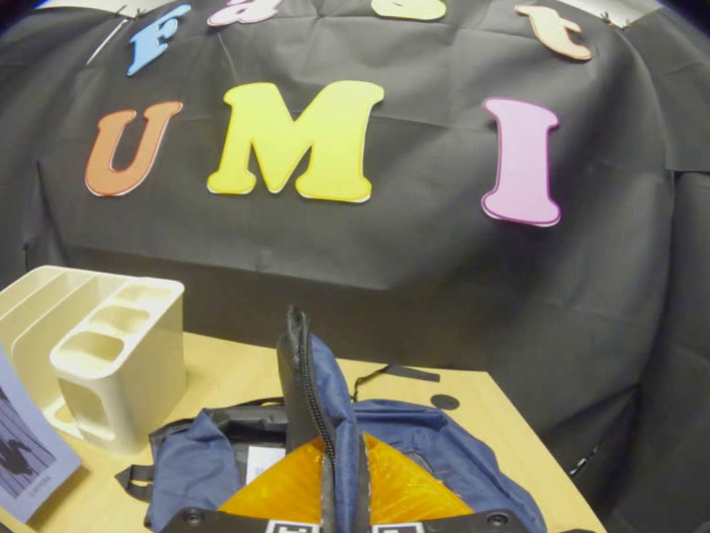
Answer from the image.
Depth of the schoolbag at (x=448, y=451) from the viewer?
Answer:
The schoolbag at (x=448, y=451) sits about 32.5cm away.
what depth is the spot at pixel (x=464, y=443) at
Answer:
The spot at pixel (x=464, y=443) sits about 32.8cm away.
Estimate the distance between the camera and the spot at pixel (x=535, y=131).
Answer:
It's 54.3cm away.
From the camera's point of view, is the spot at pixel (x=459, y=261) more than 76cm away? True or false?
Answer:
False.
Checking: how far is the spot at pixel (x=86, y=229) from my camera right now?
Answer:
Its depth is about 67.3cm.
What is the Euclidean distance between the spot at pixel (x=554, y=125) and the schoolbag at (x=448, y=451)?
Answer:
roughly 69.9cm
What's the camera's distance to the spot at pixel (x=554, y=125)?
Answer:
Roughly 53.6cm from the viewpoint.
